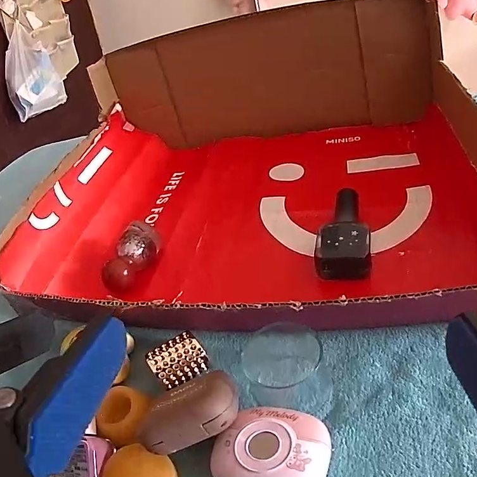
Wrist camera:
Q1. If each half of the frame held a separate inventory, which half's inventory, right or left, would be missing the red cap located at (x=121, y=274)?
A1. Right.

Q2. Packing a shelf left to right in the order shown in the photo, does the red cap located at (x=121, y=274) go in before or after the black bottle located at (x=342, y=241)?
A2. Before.

